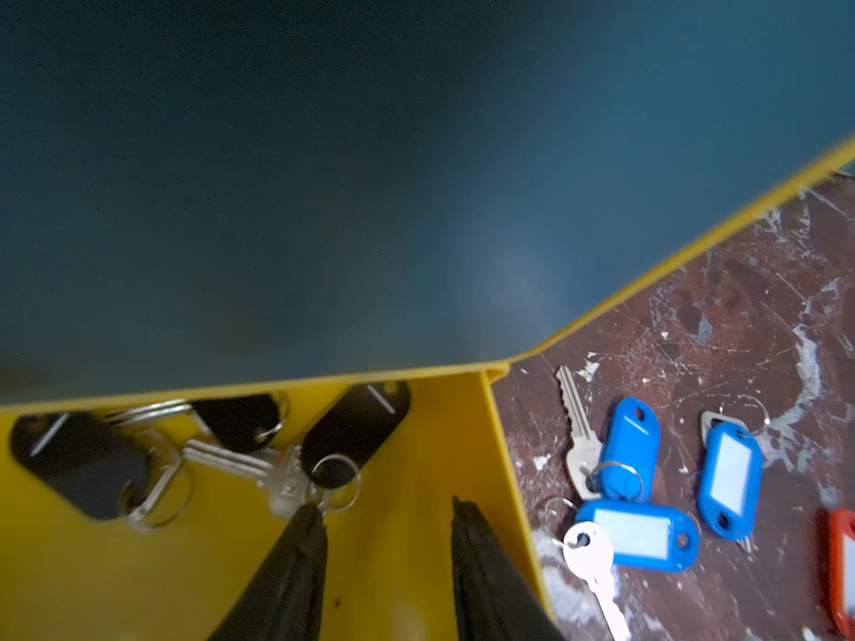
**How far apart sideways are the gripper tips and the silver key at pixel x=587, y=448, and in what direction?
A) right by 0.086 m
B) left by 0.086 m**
A

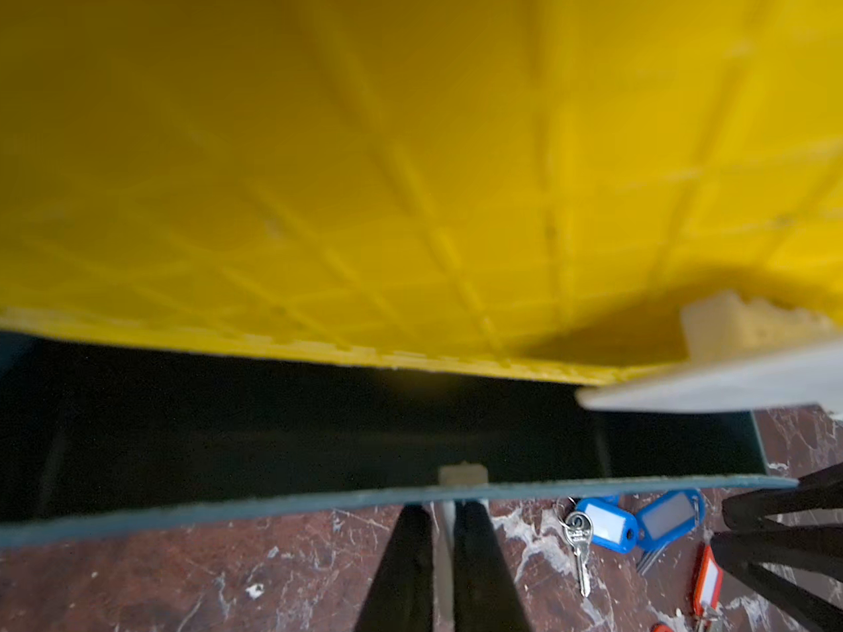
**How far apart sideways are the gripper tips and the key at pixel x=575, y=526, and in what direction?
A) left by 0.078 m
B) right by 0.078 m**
B

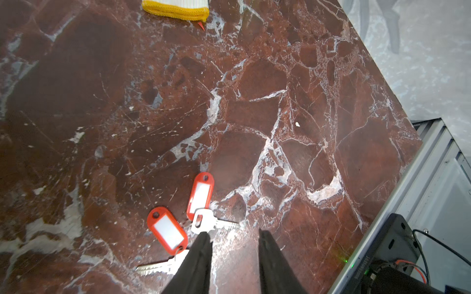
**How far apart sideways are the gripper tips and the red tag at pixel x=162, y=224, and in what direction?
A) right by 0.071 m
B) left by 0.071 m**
B

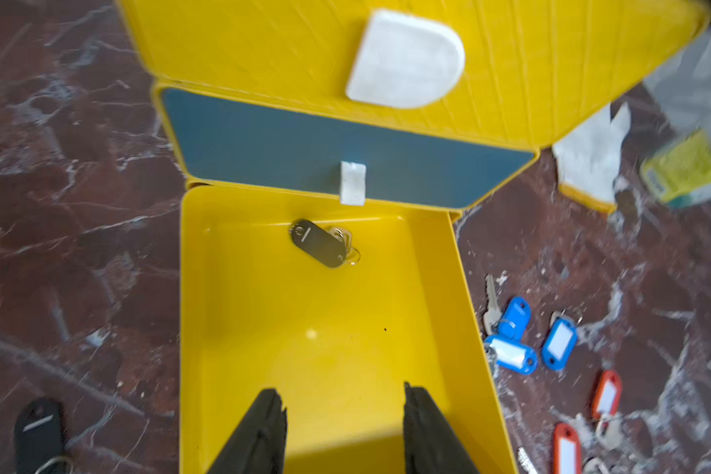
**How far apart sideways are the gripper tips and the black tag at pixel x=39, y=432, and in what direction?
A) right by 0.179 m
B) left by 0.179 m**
B

